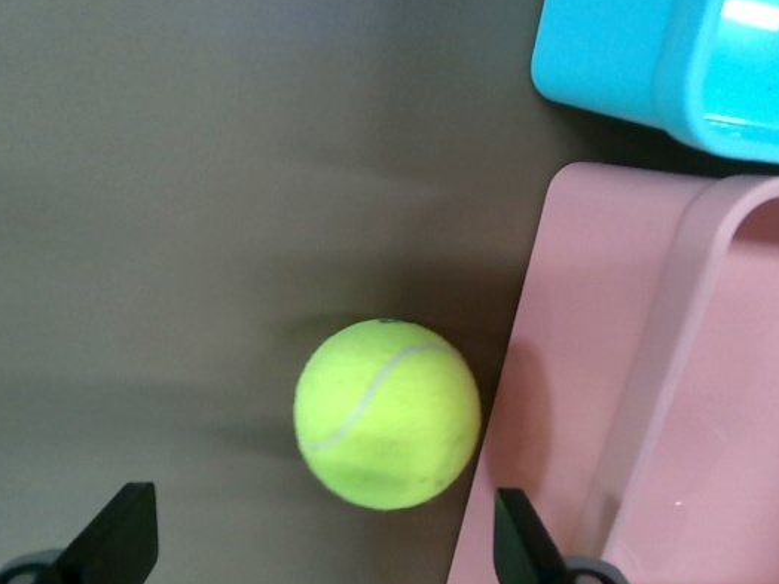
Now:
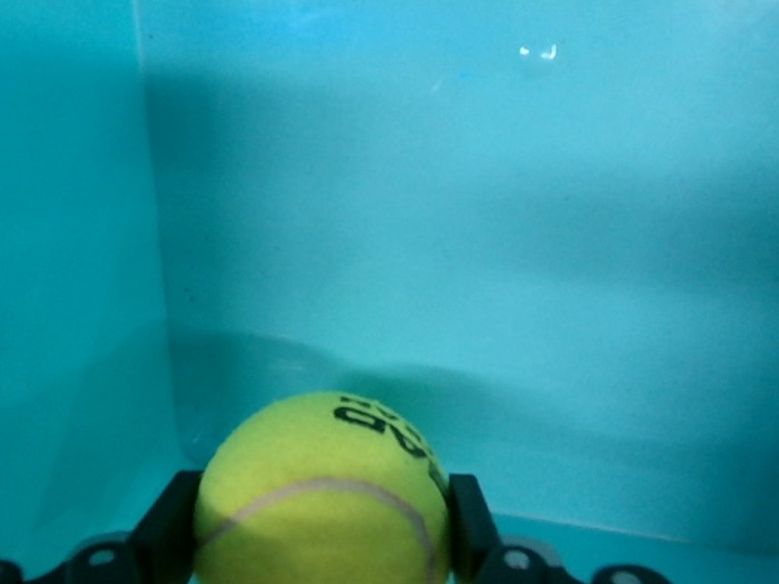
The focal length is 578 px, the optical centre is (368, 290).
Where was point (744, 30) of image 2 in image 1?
out of view
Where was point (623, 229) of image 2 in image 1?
out of view
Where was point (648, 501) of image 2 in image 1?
out of view
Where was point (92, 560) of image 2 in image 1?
on the gripper
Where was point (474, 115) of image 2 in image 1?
out of view
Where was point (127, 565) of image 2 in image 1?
on the gripper
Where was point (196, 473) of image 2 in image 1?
on the gripper
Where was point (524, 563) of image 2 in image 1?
on the gripper
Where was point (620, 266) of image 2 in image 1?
out of view
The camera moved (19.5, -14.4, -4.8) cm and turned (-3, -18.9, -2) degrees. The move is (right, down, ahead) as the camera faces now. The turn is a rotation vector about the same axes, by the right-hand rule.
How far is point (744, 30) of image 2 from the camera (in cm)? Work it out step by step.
Match in image 1: out of view, so can't triangulate
Depth ≈ 13.8 cm
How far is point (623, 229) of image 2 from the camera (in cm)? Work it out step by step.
Match in image 1: out of view, so can't triangulate
Depth ≈ 16.0 cm
